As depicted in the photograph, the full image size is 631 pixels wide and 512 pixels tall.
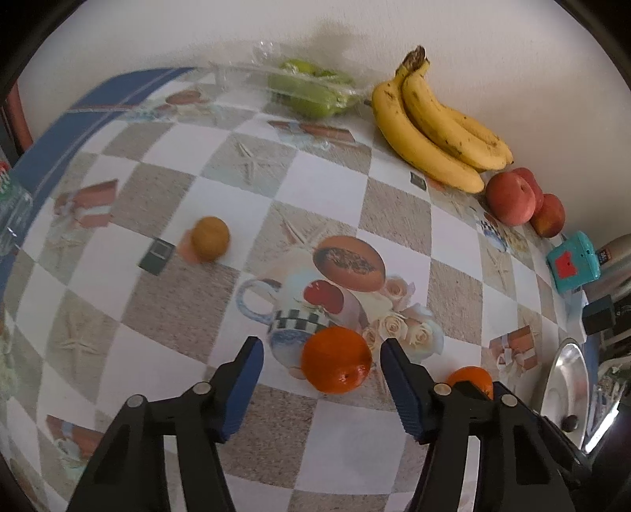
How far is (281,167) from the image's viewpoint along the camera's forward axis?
0.185 m

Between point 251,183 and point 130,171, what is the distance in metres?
0.117

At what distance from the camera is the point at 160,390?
0.349 ft

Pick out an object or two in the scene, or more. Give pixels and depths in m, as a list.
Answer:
- orange (335, 358): 0.111 m
- small brown fruit (210, 238): 0.128 m

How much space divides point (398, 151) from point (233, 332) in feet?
0.771

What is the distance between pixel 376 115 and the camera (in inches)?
8.43

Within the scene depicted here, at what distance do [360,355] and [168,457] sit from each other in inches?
5.08

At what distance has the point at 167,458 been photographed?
0.089m

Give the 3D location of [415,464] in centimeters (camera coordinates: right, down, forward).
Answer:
(6.6, 13.0, 12.1)

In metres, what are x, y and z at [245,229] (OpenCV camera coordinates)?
(-0.051, -0.033, 0.158)

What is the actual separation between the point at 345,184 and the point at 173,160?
0.152 meters

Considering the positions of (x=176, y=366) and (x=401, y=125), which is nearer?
(x=176, y=366)

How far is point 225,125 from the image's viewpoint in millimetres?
191

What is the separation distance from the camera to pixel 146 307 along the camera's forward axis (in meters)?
0.122

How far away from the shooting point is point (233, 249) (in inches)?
5.94

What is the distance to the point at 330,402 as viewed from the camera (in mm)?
129

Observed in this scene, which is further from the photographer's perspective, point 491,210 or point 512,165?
point 512,165

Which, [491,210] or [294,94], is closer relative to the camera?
[294,94]
